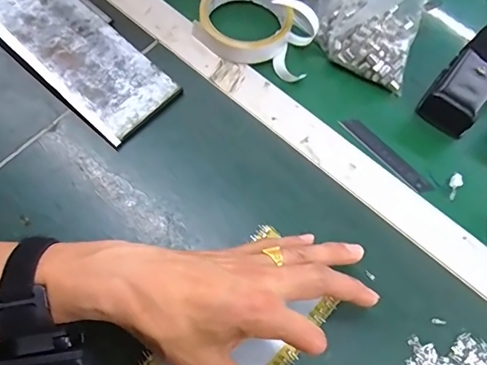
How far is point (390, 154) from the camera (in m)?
0.41
